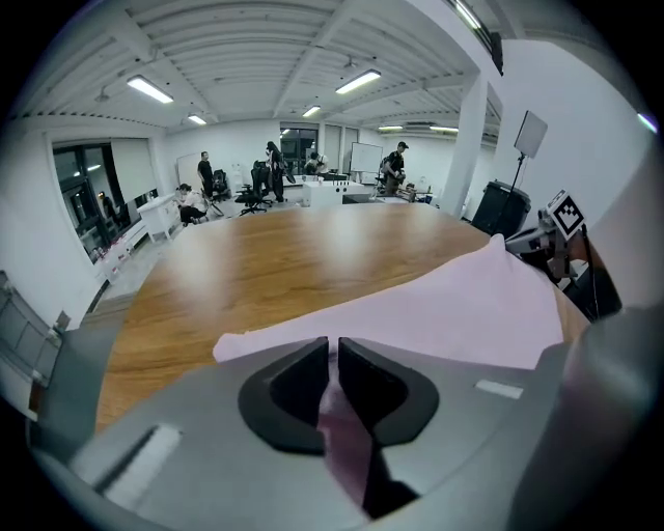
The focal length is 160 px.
the point at 474,236 or the point at 406,147 farther away	The point at 406,147.
d(the point at 317,201, the point at 436,295)	373.6cm.
range to the point at 338,239	32.3cm.
distant one of the point at 242,126, the point at 436,295	The point at 242,126.
closer to viewer the point at 317,201 vs the point at 214,287	The point at 214,287.
line length the point at 214,287 to the point at 242,126	656.9cm.
